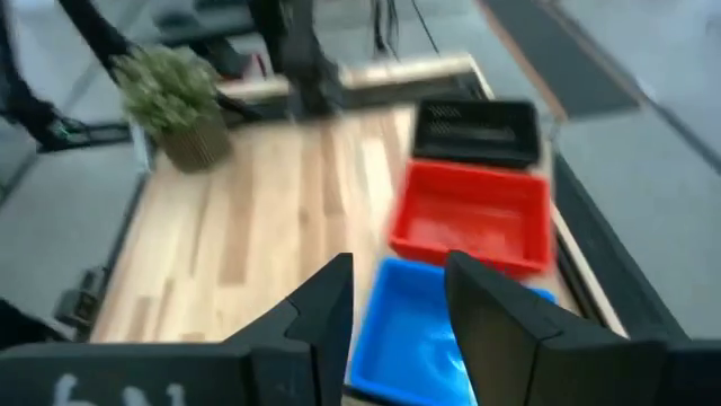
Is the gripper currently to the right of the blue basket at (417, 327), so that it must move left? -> no
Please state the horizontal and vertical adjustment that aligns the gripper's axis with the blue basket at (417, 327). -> right: 4.3 cm; down: 18.2 cm
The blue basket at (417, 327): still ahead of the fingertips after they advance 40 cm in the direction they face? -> no
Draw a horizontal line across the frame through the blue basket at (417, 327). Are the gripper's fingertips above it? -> yes
